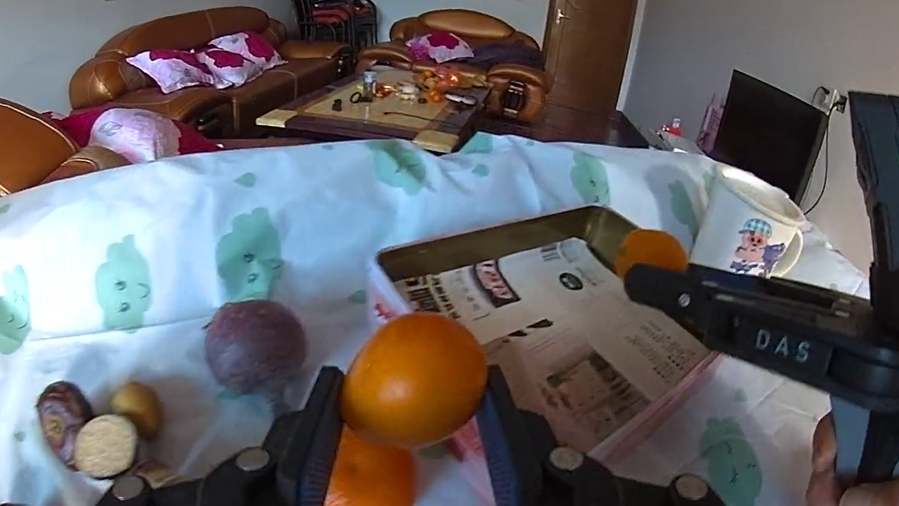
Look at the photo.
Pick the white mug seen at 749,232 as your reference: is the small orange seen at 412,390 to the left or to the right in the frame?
left

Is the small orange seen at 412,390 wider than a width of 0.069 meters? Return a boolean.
false

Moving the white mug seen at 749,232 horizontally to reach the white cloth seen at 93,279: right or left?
left

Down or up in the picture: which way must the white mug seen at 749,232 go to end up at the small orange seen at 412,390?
down

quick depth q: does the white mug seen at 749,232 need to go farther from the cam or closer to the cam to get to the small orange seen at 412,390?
closer

